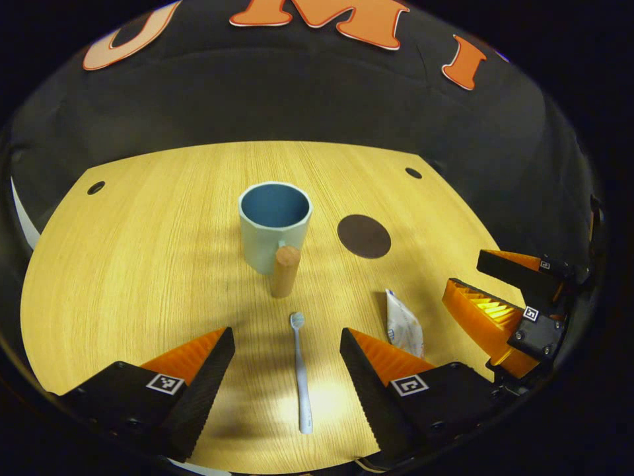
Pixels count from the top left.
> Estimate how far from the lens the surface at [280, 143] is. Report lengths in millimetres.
483 millimetres.
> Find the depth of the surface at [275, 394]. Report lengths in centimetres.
15.2 centimetres.
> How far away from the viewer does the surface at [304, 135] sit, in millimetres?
502 millimetres.
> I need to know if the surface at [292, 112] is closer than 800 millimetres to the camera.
Yep.
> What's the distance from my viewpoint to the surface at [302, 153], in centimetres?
46.2 centimetres.
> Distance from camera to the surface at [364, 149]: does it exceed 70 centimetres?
Nope.
